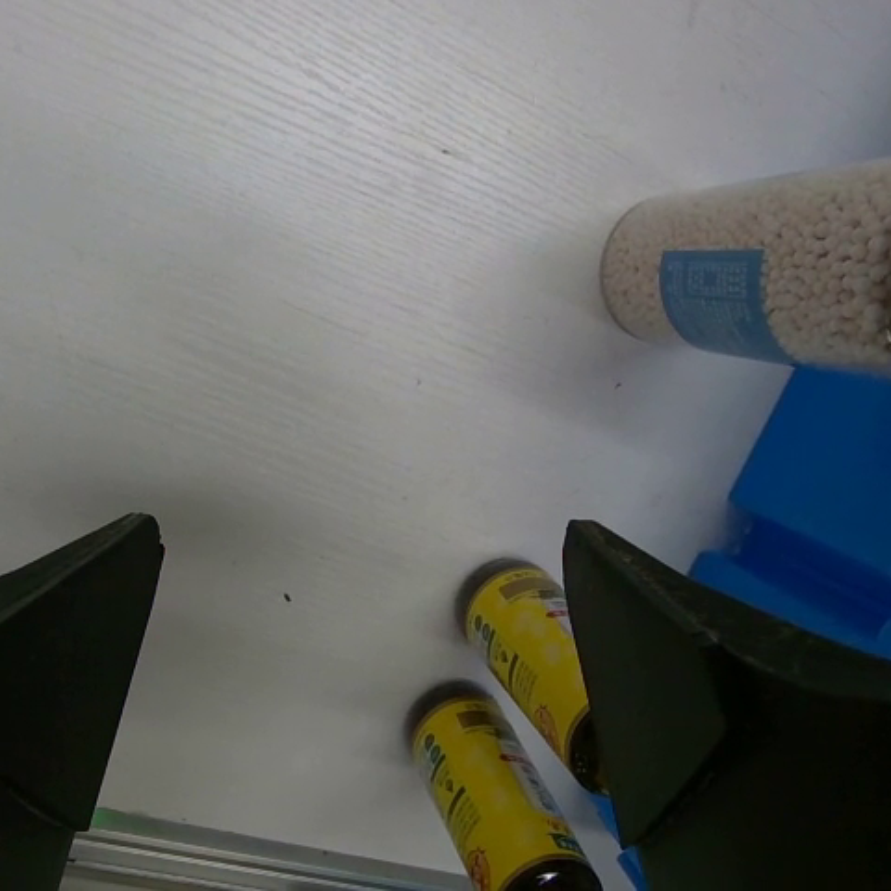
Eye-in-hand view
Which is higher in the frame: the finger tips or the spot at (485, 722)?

the finger tips

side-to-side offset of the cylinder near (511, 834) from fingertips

right 4.8 centimeters

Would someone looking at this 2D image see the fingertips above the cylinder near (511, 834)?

yes

